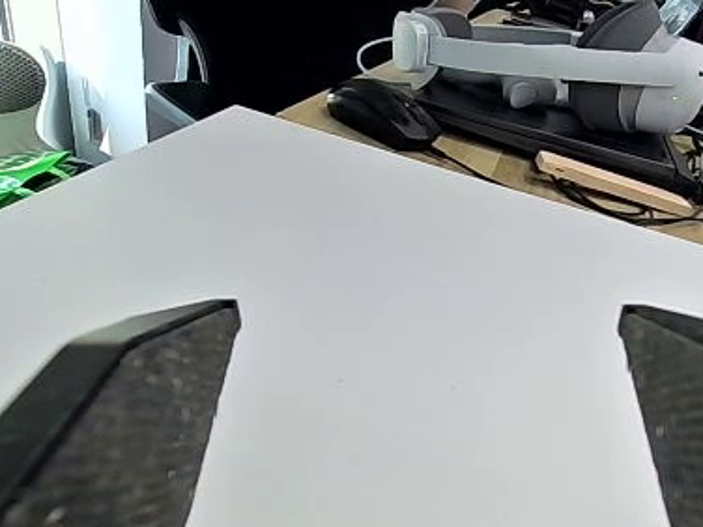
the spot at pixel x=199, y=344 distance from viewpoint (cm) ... 8.9
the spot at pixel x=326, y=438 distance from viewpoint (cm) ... 19.8
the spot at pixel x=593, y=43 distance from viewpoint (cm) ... 48.3
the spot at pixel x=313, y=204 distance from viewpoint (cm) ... 35.5
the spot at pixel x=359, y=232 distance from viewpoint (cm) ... 33.1
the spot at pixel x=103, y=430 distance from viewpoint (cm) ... 6.5
